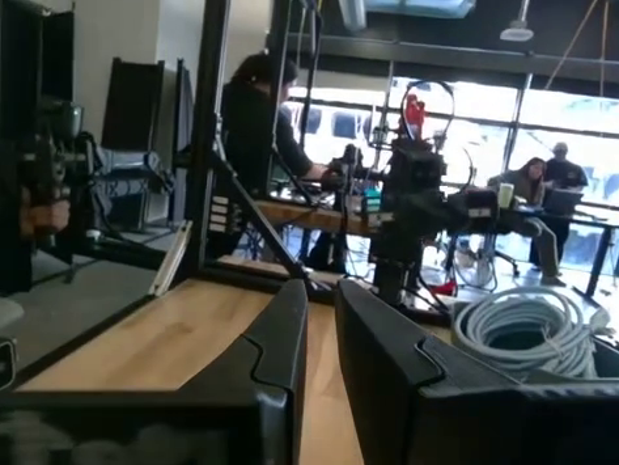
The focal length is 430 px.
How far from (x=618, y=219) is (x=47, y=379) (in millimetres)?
5303

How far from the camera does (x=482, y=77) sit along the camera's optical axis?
4667 mm

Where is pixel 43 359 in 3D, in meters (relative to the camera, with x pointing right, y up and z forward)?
(-0.290, -0.139, 0.450)

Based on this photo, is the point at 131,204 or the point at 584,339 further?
the point at 131,204

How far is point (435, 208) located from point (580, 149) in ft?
15.69

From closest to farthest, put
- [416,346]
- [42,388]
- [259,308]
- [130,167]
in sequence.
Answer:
[416,346]
[42,388]
[259,308]
[130,167]

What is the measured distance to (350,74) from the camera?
15.764ft

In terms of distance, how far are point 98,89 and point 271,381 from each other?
11.437 ft

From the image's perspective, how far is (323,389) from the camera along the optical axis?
0.48 m

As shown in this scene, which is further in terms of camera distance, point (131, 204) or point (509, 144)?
point (509, 144)

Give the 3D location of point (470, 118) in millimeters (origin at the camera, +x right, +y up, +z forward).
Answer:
(1761, 1251, 4752)

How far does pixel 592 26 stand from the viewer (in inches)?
172.51

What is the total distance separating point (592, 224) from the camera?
13.899 ft

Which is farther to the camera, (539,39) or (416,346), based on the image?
(539,39)

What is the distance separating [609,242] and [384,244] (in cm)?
444.8

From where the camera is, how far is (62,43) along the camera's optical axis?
8.736 ft

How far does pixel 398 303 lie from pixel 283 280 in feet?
0.68

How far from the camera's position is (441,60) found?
470.7 cm

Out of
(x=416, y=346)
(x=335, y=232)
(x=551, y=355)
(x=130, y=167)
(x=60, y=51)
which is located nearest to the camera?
(x=416, y=346)

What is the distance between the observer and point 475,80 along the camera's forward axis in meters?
4.68

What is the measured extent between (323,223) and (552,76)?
12.880 feet

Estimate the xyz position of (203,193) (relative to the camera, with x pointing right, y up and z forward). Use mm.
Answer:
(-192, 71, 765)

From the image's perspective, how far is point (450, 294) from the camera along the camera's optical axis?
77.0 centimetres
